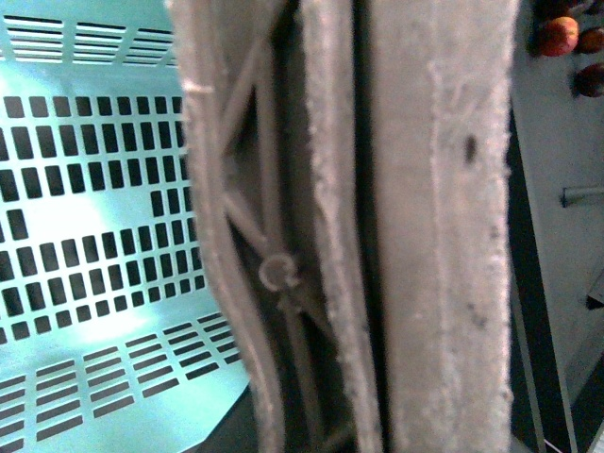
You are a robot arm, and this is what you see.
pixel (42, 149) camera distance	25.6 cm
pixel (129, 159) z distance from camera	28.8 cm
measured depth of pixel (46, 142)	25.6 cm
pixel (129, 159) to pixel (24, 55) straight line	9.0 cm
pixel (24, 55) distance to camera	21.8 cm
estimated depth of pixel (11, 175)	24.9 cm
